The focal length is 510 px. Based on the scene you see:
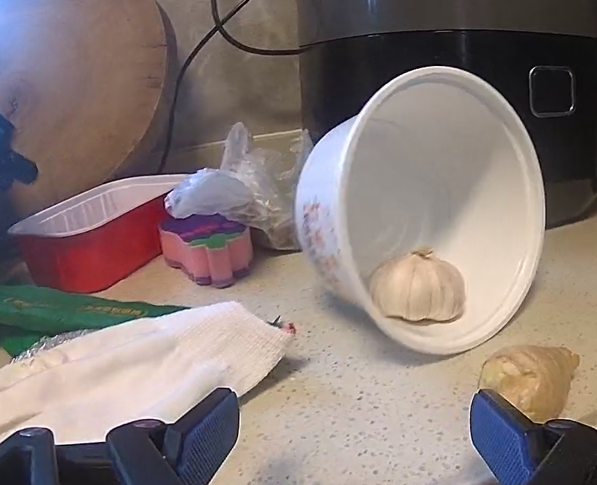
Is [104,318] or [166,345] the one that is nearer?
[166,345]

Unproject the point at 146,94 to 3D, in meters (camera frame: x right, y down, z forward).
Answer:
(-0.167, -0.160, 0.532)

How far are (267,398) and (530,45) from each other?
1.013 ft

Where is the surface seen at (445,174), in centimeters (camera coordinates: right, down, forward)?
(8.9, -4.3, 30.9)

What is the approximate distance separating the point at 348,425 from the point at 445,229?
155 mm

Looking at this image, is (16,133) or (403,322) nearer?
(403,322)

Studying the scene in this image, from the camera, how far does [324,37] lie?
447 millimetres

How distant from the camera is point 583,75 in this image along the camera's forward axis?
362mm

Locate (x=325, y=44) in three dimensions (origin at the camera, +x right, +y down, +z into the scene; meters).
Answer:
(0.021, -0.181, 0.450)

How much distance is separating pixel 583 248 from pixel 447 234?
13.9 centimetres

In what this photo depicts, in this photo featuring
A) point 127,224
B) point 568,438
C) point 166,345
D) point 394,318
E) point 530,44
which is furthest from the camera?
point 127,224

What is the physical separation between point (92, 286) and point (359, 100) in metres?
0.266

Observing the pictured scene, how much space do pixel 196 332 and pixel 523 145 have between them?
0.680ft

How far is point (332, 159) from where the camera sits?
0.247 m

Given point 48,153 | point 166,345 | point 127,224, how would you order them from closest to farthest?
1. point 166,345
2. point 127,224
3. point 48,153

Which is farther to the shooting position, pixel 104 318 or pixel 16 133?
pixel 16 133

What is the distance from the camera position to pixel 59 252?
380mm

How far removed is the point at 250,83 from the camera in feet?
2.272

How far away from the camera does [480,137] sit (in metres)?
0.285

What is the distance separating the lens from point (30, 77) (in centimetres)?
53.5

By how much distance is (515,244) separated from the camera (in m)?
0.294

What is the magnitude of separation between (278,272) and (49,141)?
33.0 centimetres

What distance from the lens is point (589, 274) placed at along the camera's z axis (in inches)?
12.76
